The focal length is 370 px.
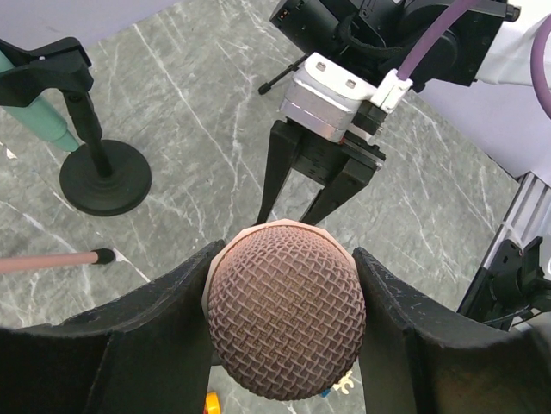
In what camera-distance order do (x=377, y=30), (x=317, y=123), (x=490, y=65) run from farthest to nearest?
(x=377, y=30), (x=490, y=65), (x=317, y=123)

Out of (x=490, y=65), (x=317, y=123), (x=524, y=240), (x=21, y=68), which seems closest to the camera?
(x=317, y=123)

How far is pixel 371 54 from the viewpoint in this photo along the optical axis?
26.9cm

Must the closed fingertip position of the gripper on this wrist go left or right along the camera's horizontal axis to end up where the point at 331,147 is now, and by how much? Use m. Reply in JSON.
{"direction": "right", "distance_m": 0.035}

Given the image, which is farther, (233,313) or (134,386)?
(233,313)

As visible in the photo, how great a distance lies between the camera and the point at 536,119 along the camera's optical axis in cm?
65.1

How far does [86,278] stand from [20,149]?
19.7 cm

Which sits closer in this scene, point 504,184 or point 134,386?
point 134,386

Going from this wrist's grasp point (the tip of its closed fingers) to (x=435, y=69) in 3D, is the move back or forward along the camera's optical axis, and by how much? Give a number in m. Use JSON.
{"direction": "forward", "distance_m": 0.102}

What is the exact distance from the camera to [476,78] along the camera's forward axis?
25.9 cm

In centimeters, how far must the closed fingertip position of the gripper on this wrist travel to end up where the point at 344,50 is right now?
19.8

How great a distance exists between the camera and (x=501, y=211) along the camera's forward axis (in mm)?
668

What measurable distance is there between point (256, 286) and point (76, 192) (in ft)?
1.516

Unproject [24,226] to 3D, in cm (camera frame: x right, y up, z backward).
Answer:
(-30.5, -2.4, -47.4)

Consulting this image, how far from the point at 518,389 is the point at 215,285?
80mm

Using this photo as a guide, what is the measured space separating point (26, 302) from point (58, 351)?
0.478m

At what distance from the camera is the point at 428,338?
2.34 inches

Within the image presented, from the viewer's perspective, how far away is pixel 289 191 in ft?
1.897

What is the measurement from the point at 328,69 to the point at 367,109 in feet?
0.102

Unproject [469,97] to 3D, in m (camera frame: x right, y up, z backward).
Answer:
(0.387, 0.217, -0.711)

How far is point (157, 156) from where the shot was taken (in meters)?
0.551

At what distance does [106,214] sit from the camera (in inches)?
19.53

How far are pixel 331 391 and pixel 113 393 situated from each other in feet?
1.553

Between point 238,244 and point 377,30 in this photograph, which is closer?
point 238,244

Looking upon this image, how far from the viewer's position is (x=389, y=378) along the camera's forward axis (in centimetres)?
8.3

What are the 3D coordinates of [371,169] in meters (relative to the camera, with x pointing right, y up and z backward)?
(0.069, 0.027, -0.261)

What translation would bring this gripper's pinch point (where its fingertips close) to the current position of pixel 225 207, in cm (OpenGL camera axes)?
(-7.6, 1.8, -39.5)
